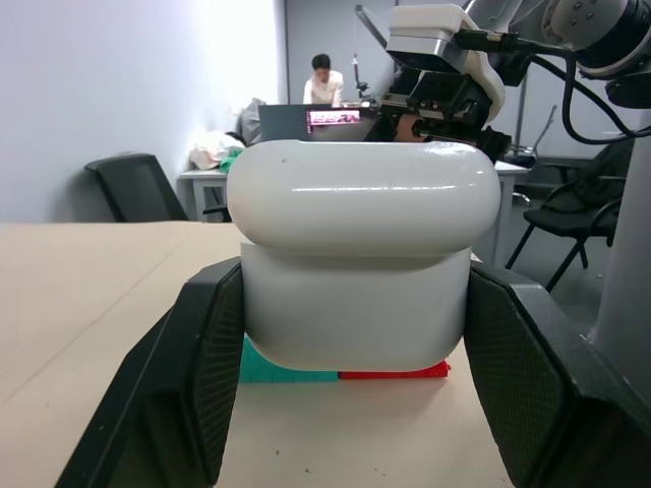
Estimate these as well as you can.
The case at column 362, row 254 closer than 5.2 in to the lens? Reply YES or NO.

YES

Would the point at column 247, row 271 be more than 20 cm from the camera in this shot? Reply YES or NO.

NO

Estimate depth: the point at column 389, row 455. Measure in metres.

around 0.249 m

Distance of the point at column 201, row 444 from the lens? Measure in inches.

around 2.6 in

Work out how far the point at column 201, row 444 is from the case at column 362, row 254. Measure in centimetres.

around 4.4 cm

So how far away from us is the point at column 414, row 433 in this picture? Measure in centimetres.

around 26.7 cm

